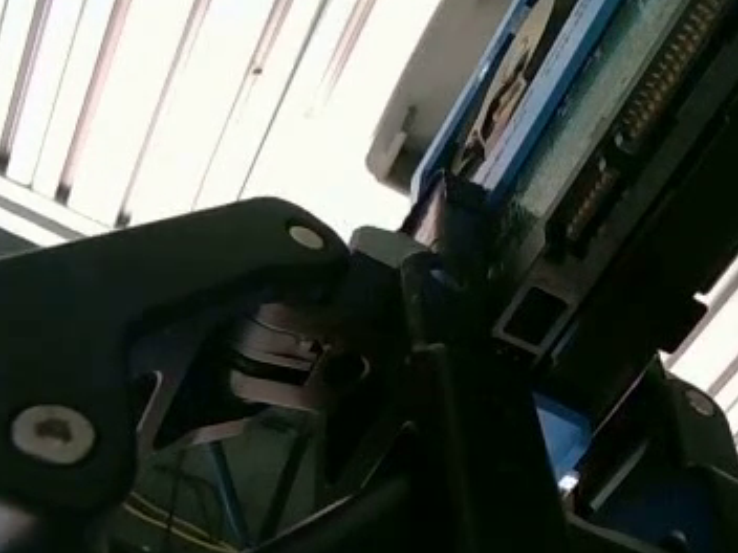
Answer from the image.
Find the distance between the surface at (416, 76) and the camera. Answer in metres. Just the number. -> 0.472
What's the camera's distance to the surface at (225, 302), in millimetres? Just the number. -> 101
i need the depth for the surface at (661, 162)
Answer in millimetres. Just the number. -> 104
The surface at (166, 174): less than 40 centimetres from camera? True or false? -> False.
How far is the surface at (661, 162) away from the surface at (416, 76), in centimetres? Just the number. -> 38.1
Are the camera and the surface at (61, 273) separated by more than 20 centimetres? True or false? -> False.
